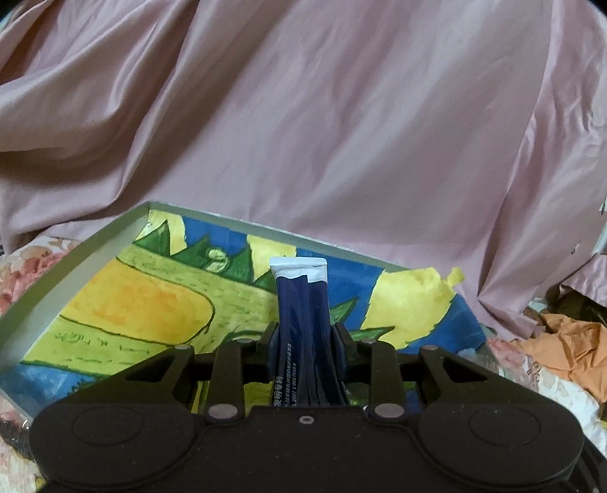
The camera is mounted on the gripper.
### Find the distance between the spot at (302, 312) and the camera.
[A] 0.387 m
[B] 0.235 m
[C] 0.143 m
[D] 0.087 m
[C] 0.143 m

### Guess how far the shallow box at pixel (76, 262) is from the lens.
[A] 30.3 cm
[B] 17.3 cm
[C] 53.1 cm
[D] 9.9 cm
[B] 17.3 cm

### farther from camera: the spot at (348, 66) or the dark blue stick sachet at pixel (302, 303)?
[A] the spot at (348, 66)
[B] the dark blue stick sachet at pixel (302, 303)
[A] the spot at (348, 66)

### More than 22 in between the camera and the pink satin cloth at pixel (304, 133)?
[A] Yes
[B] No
[B] No

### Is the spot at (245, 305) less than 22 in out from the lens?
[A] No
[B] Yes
[B] Yes

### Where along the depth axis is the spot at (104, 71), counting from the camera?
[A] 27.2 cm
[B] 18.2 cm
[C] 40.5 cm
[B] 18.2 cm

